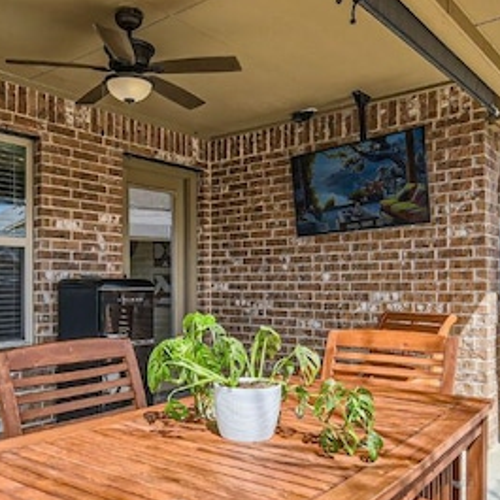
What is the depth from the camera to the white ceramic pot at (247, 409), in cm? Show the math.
Opposite edges: (213, 412), (280, 412)
Actual span parallel to the image plane ≈ 18.9 cm
Apparent span = 280 - 213 = 67 px
Focal length ≈ 570 px
Depth = focal length × actual span / apparent span = 570 × 18.9 / 67 = 160.8 cm
